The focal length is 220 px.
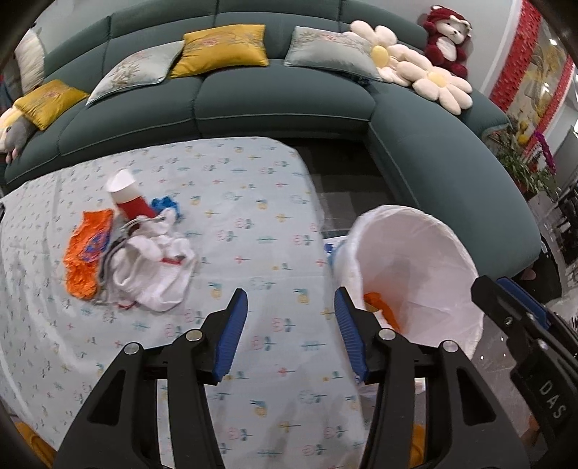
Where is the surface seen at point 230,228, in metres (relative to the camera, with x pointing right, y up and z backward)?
(-0.076, 0.008, -0.279)

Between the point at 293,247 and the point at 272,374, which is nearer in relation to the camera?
the point at 272,374

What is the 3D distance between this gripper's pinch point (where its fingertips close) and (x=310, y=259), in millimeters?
138

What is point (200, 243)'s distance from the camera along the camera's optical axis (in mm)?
262

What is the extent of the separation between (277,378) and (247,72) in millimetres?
937

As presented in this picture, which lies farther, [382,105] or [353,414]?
[382,105]

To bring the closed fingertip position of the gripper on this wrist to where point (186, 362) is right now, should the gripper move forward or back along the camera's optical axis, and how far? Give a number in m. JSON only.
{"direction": "back", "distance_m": 0.070}

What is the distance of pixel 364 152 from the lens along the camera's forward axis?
3.716 feet

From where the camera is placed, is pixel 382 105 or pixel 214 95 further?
pixel 382 105

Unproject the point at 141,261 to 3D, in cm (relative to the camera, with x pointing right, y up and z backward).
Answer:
(-15.9, -2.9, -19.9)

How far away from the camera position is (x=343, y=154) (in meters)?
1.104

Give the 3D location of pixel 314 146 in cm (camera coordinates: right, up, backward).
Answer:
(13.1, 46.7, -110.8)

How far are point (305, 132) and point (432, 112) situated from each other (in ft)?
1.991

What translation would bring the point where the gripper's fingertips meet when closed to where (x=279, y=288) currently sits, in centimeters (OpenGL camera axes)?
(-1.1, -2.5, -11.3)

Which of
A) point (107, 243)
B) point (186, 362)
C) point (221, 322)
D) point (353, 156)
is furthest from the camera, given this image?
point (353, 156)

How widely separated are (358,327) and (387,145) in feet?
2.478

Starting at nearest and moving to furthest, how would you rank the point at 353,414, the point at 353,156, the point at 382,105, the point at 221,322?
the point at 221,322, the point at 353,414, the point at 382,105, the point at 353,156

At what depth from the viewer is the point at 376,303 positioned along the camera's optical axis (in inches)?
17.69

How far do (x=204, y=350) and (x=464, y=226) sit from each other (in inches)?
23.87

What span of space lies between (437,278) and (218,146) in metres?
0.466

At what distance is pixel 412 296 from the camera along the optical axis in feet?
1.271

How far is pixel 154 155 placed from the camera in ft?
1.133

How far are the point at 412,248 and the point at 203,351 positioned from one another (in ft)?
1.231

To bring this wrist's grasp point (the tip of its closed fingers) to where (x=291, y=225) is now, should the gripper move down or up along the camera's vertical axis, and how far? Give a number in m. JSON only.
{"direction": "up", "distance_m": 0.046}

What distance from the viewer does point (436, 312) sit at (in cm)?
31.8

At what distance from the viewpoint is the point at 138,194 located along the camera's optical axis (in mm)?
209

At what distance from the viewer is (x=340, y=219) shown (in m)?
0.876
